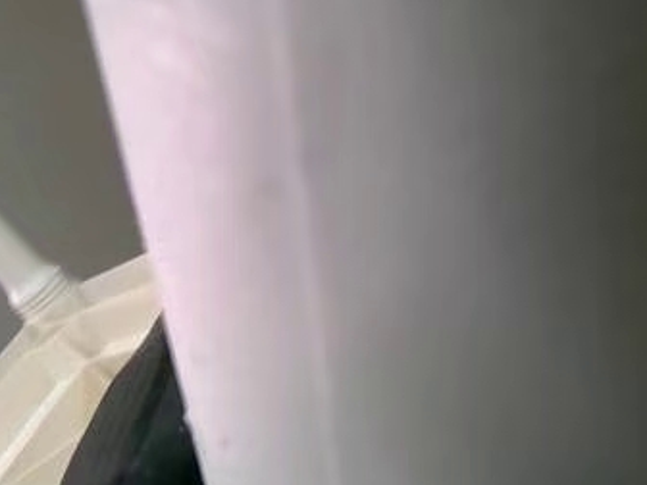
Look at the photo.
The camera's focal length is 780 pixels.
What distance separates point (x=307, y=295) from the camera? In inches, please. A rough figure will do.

Somewhere near 2in.

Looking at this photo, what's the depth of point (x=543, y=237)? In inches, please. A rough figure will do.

Somewhere near 2in.

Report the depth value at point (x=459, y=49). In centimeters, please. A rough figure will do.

4cm.

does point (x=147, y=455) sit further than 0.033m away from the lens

Yes.

